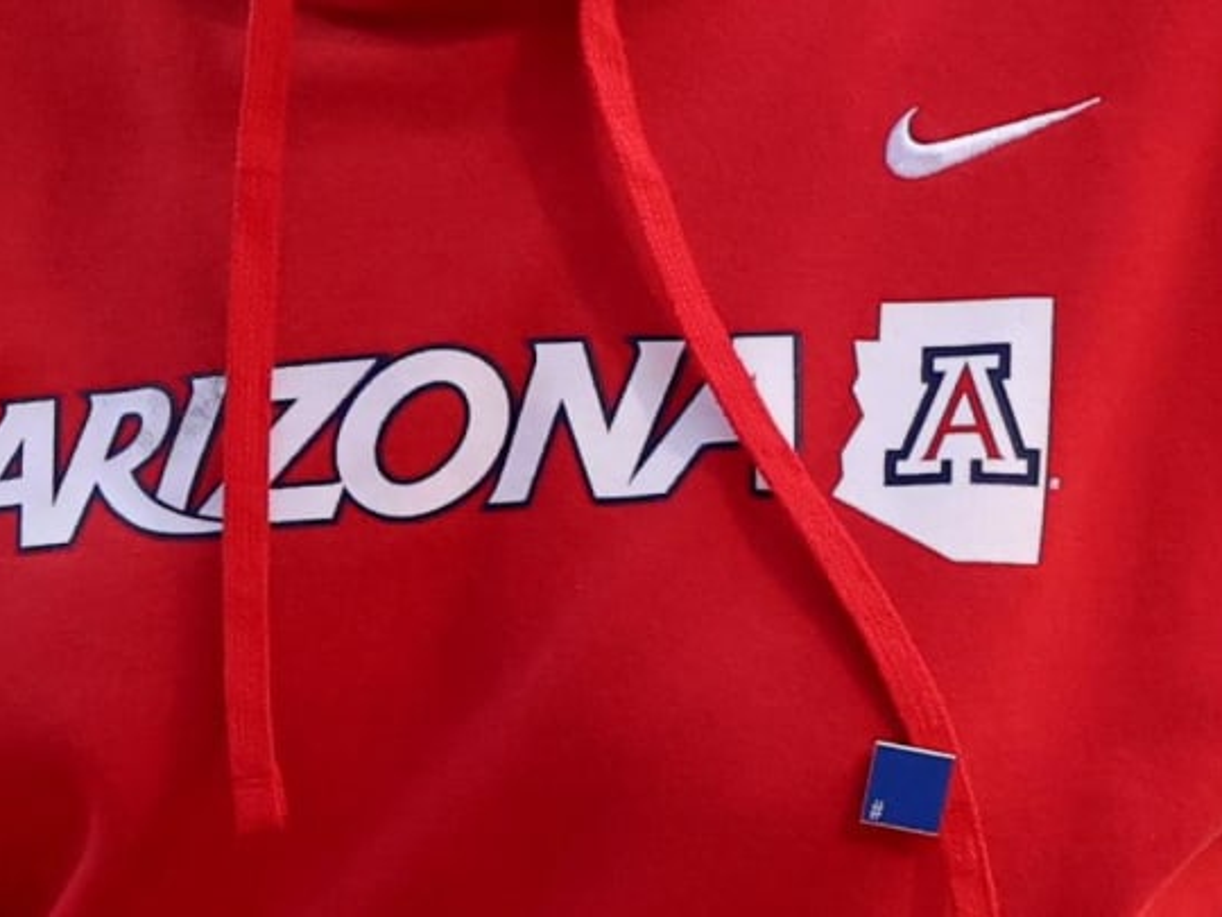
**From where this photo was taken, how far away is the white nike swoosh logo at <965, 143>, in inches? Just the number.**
33.2

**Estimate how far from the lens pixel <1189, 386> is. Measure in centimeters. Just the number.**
84.2

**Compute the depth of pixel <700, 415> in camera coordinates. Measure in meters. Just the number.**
0.846

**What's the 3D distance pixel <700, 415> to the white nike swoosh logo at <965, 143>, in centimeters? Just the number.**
9.4

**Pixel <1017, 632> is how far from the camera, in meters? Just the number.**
0.832

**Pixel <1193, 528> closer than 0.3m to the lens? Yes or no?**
no

